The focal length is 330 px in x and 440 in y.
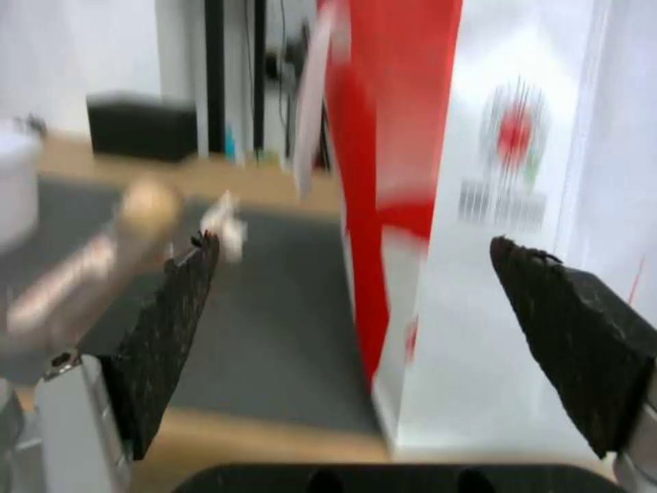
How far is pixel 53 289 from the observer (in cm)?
36.3

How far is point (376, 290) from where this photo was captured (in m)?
0.28

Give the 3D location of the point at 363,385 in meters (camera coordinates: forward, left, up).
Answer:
(0.319, -0.033, -0.099)

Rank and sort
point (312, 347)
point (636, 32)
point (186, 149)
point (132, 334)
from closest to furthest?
point (132, 334)
point (636, 32)
point (312, 347)
point (186, 149)

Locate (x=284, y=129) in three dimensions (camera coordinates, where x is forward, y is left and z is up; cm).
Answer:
(201.1, 26.5, 53.1)

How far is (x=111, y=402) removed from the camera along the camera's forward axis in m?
0.07

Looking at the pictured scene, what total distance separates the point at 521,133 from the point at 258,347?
27.0cm

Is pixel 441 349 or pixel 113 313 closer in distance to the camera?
pixel 113 313

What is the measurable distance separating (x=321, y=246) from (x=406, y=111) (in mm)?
312

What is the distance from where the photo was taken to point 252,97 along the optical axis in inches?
59.61

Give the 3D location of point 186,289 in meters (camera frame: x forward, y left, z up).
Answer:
(0.099, 0.042, -0.010)

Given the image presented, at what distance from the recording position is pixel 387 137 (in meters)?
0.24

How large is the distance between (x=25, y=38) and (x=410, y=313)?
110.5 centimetres

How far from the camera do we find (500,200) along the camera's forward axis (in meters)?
0.23

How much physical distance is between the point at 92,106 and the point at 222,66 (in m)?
0.36

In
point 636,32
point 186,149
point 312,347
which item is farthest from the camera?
point 186,149

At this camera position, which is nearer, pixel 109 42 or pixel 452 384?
pixel 452 384

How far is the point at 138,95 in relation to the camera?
33.99 inches

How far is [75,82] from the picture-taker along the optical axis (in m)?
0.87

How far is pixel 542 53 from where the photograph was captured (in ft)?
0.68

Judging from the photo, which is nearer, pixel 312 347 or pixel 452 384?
pixel 452 384

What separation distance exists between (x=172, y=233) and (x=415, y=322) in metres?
0.40

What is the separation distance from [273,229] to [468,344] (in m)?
0.37
